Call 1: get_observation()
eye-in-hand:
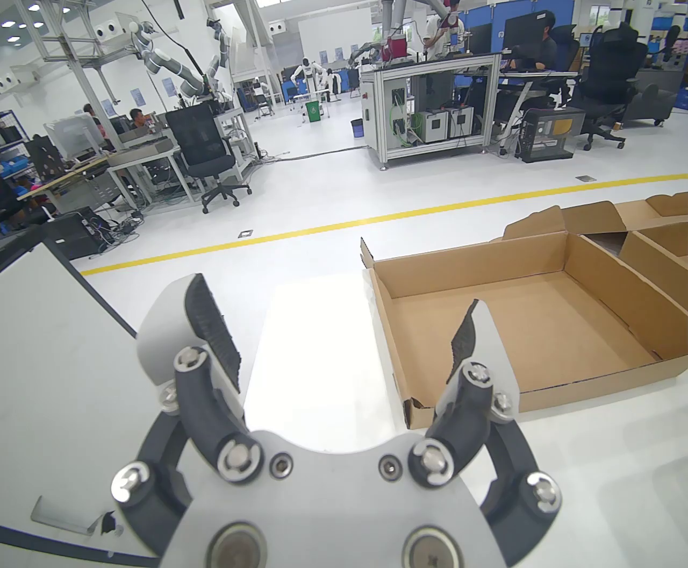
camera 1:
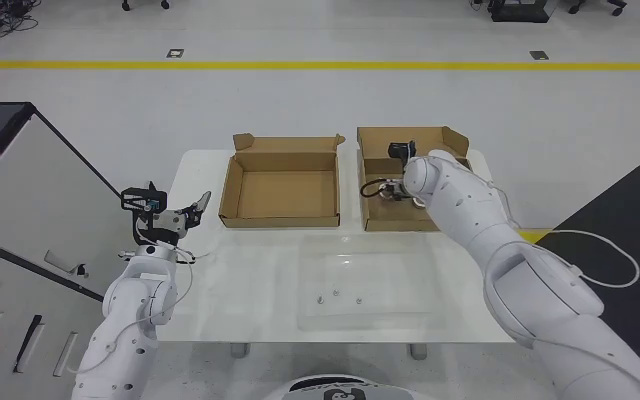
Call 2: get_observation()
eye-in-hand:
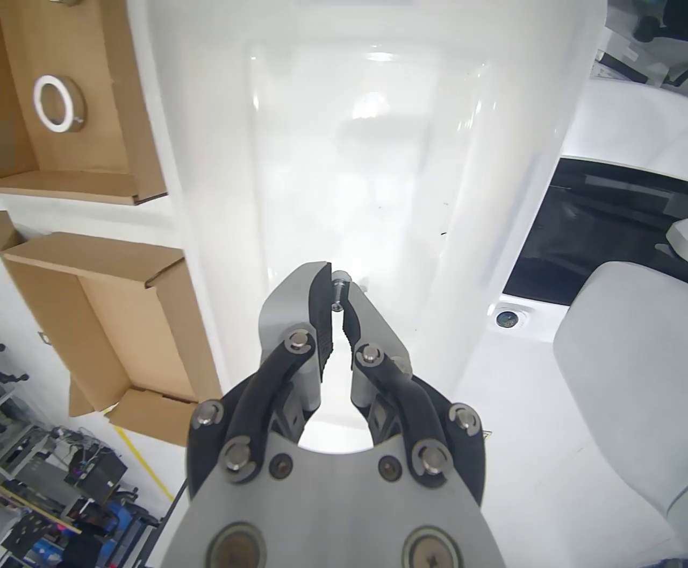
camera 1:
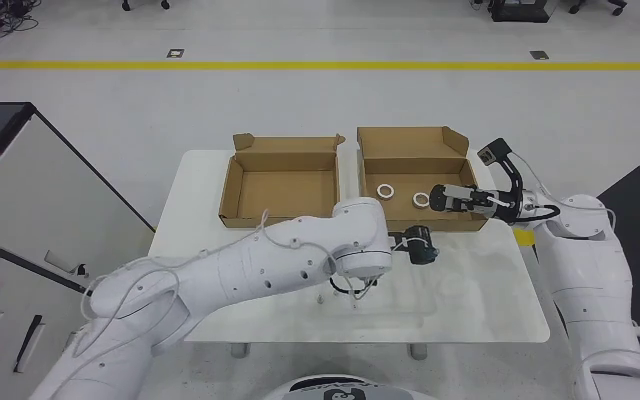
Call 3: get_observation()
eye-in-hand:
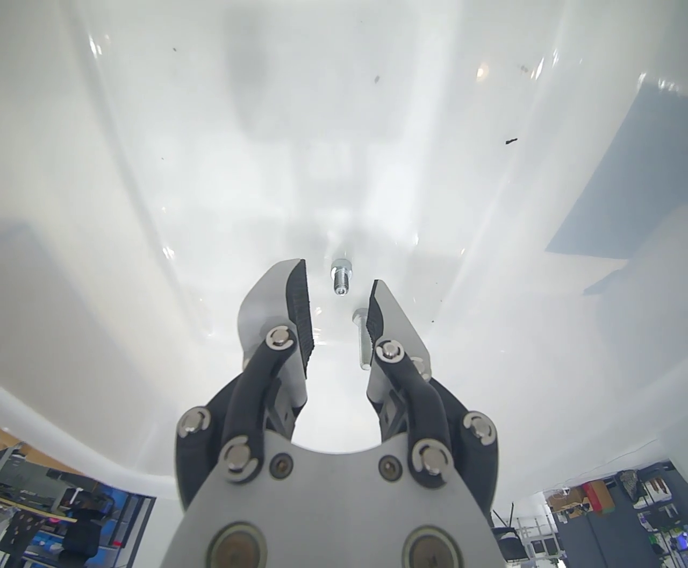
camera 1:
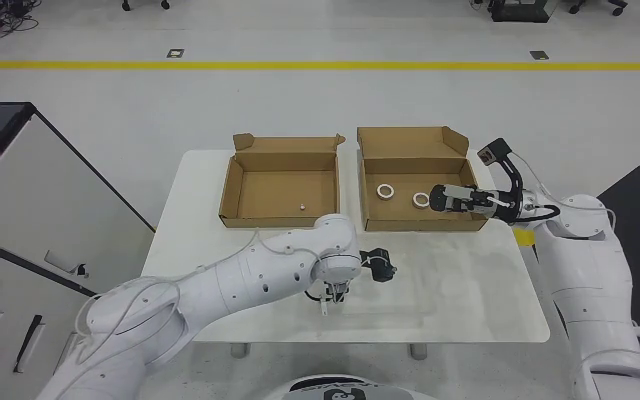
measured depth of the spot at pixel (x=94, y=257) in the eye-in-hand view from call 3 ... 0.15 meters.
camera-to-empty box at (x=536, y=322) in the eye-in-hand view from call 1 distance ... 0.34 meters.
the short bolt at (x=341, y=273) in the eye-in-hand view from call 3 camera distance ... 0.14 meters.
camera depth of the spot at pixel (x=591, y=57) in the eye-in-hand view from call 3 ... 0.08 meters.
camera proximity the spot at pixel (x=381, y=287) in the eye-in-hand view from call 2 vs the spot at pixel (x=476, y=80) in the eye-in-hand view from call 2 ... The spot at pixel (x=476, y=80) in the eye-in-hand view from call 2.
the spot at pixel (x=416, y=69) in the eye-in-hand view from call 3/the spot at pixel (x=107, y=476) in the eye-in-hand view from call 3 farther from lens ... The spot at pixel (x=107, y=476) in the eye-in-hand view from call 3.
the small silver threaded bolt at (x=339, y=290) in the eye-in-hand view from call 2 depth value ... 0.13 meters.
